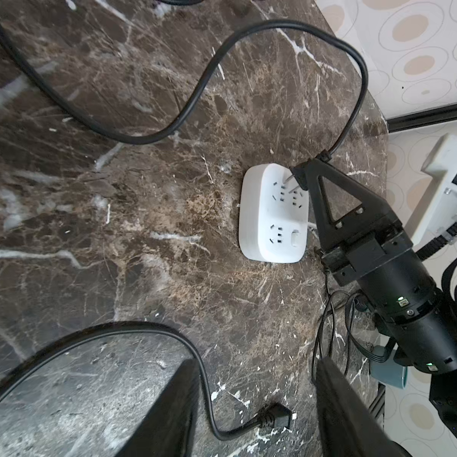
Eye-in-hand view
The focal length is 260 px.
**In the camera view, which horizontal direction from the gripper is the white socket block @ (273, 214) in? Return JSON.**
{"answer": "right"}

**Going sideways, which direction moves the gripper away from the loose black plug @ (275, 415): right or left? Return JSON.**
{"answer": "left"}

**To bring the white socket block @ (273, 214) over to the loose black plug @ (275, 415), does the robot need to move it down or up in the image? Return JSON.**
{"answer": "down"}

